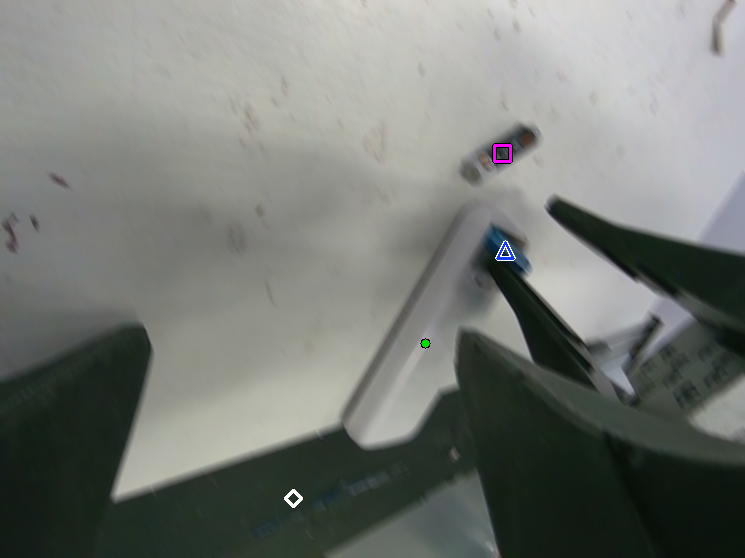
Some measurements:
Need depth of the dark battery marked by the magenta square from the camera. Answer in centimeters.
Approximately 21.9 cm
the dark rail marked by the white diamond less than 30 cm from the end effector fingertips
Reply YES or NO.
YES
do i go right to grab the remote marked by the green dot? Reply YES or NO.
YES
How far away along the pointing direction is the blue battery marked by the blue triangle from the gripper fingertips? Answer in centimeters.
Approximately 7.8 cm
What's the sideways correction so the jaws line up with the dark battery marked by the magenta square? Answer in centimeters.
8.2 cm to the right
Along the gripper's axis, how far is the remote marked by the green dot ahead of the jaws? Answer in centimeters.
Approximately 5.0 cm
